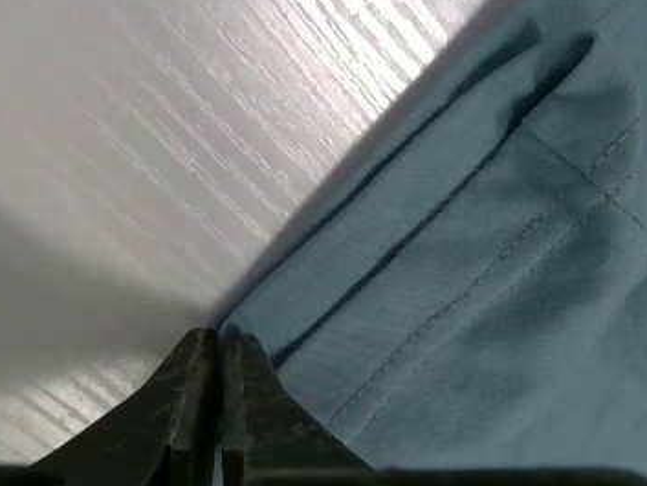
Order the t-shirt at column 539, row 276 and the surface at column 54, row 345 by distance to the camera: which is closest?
the surface at column 54, row 345
